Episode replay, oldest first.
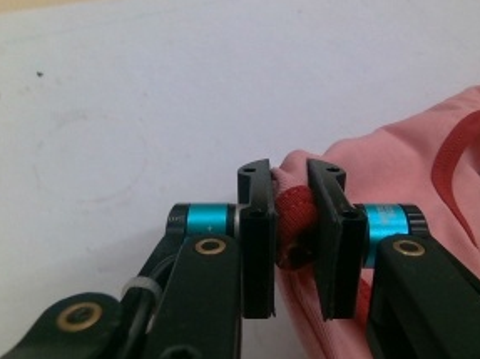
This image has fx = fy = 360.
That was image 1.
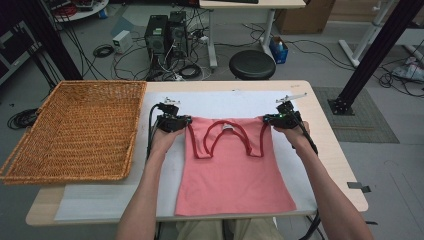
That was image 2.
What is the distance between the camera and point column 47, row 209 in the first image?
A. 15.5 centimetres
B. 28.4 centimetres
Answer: A.
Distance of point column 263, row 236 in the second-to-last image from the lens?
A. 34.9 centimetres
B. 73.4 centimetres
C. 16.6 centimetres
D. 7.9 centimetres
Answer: D.
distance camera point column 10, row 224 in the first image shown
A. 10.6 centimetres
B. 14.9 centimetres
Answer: B.
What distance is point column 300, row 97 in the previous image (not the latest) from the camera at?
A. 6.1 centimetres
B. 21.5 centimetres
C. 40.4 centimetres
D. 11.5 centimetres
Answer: B.
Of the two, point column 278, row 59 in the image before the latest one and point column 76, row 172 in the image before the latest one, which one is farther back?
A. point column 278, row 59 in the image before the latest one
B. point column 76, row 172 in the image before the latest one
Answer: A.
